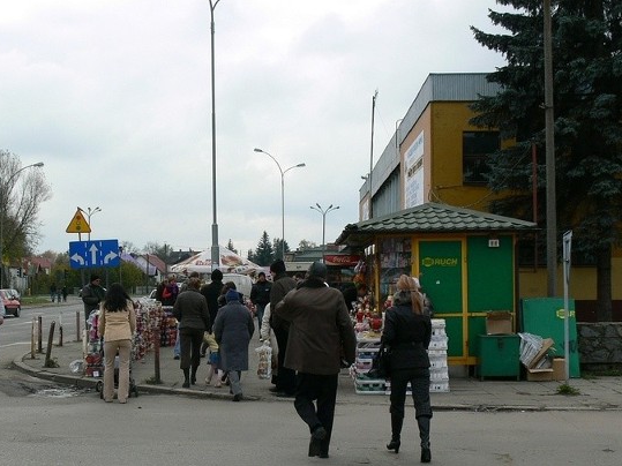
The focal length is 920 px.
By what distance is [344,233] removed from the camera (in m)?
16.4

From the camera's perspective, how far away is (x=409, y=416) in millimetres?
12151

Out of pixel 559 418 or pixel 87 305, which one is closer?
pixel 559 418

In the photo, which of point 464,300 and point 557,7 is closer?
point 464,300

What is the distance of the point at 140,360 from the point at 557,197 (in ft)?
39.5

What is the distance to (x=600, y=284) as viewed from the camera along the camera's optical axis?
24508 millimetres

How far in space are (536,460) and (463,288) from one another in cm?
656

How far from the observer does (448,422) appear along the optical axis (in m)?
11.5

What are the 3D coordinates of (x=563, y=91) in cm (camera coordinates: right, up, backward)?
(644, 360, -2337)

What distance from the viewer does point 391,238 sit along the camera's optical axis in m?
15.9

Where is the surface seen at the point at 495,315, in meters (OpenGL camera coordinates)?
(3.08, -1.38, -15.30)

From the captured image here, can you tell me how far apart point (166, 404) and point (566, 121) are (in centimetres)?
1380

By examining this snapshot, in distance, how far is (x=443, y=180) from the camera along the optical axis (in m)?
27.8

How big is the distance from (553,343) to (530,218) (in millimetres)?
10153

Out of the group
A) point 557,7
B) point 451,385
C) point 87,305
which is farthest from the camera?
point 557,7

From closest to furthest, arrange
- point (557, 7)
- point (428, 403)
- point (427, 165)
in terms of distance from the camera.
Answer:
point (428, 403), point (557, 7), point (427, 165)

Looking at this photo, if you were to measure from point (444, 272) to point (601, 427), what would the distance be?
480 cm

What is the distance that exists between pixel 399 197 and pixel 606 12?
1643 centimetres

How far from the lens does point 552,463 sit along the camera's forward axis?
8865 mm

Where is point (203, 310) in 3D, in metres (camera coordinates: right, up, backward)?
(-1.73, -1.26, -14.78)

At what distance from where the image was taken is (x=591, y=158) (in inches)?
911

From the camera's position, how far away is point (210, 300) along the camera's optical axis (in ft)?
59.6

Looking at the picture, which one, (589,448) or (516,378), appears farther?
(516,378)
